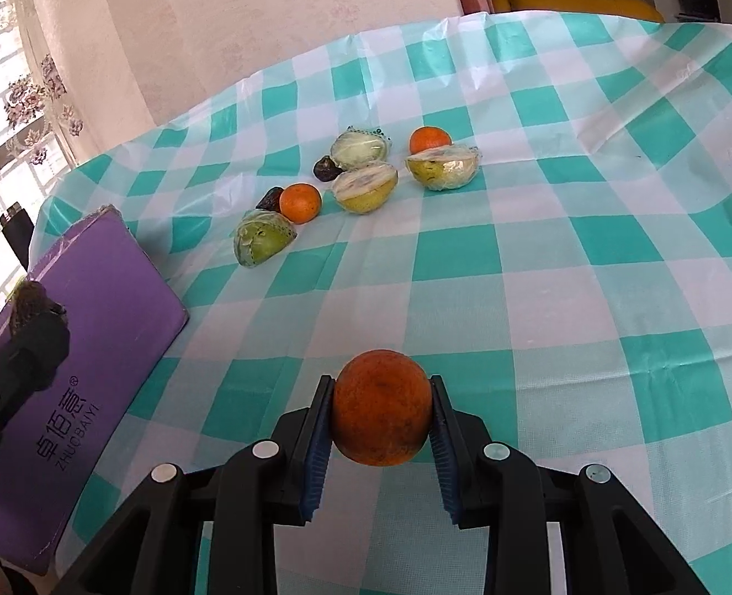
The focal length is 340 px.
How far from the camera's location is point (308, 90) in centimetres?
42.0

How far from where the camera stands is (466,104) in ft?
1.165

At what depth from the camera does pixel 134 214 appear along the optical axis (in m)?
0.395

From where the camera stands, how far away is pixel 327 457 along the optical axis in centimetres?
9.3

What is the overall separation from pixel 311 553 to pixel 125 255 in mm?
241

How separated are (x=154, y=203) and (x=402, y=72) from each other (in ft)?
1.267

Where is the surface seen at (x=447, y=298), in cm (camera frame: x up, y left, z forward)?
(0.0, -4.7, 19.3)

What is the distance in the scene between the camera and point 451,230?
241 millimetres

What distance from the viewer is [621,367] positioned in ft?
0.404

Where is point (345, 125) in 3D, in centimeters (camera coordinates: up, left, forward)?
(22.9, 2.9, 41.4)

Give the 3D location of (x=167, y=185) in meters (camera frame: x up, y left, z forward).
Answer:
(0.167, 0.299, 0.430)

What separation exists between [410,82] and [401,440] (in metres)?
0.435

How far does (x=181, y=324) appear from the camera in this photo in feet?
0.869

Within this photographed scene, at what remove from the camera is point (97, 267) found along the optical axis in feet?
0.635

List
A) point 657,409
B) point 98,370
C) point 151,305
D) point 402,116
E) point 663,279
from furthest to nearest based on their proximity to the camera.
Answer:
point 402,116, point 151,305, point 98,370, point 663,279, point 657,409

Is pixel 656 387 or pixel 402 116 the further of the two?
pixel 402 116

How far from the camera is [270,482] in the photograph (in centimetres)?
7.0

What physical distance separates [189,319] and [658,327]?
0.336 m

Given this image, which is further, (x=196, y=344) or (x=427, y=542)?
(x=196, y=344)

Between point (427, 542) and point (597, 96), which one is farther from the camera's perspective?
point (597, 96)

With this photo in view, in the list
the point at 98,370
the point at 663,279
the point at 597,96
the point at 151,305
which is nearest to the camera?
the point at 663,279

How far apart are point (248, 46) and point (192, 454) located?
3.263 feet

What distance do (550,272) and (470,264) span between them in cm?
5.1
